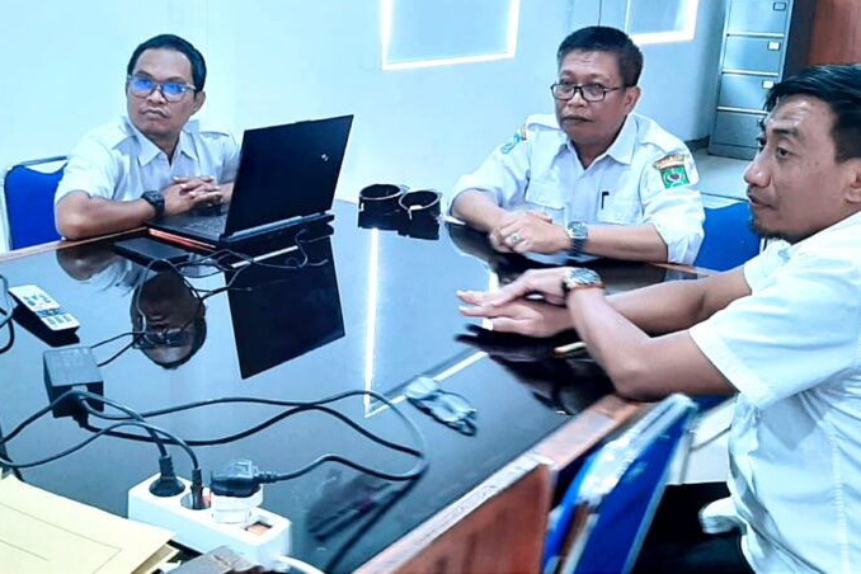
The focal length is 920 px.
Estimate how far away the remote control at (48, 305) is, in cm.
143.8
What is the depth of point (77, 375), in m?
1.180
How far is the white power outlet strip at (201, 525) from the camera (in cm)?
83.8
